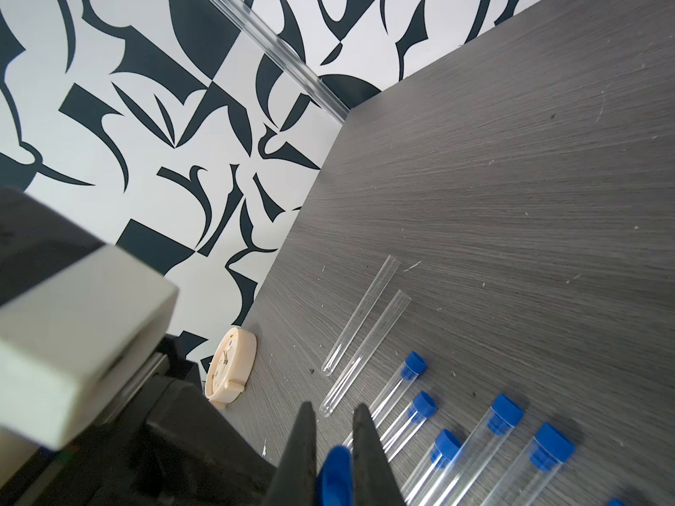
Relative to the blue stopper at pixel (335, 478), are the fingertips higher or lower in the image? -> higher
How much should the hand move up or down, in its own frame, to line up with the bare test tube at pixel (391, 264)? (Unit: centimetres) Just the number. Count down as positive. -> 7.4
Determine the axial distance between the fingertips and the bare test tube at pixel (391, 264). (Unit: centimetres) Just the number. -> 23.8
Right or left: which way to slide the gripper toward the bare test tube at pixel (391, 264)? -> right
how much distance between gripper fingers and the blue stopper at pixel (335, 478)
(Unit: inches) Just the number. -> 1.3
